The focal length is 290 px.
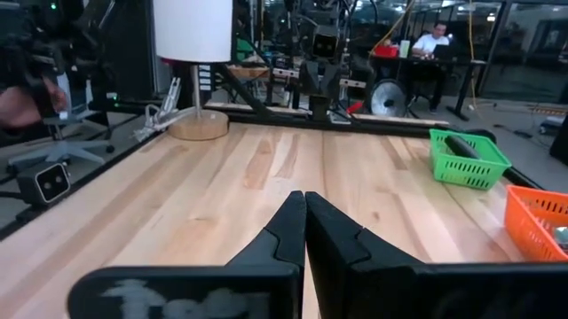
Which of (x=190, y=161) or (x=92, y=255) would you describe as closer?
(x=92, y=255)

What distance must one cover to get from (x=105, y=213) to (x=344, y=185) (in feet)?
1.180

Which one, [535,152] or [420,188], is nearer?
[420,188]

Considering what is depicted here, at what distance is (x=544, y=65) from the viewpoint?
3.986 meters

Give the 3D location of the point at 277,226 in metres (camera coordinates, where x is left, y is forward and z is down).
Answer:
(0.001, 0.076, 0.018)

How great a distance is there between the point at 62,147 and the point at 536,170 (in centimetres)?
408.0

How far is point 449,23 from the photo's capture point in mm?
3809

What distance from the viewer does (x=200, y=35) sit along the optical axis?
57.3 cm

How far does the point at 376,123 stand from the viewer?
0.781m

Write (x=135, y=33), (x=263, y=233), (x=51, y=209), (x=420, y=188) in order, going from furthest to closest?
(x=135, y=33)
(x=420, y=188)
(x=51, y=209)
(x=263, y=233)

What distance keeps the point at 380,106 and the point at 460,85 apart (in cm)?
182.3

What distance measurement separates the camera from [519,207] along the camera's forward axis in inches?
14.27

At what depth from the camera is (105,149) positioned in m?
2.652

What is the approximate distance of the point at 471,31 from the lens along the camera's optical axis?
3.838 metres

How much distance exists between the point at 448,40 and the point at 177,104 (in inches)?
153.73

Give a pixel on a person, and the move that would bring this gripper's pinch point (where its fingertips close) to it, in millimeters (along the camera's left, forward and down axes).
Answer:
(435, 44), offset (-1893, 3445, -1437)

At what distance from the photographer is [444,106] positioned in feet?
13.574

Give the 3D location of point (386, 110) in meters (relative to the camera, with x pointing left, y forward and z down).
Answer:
(-1.147, 3.160, -0.525)
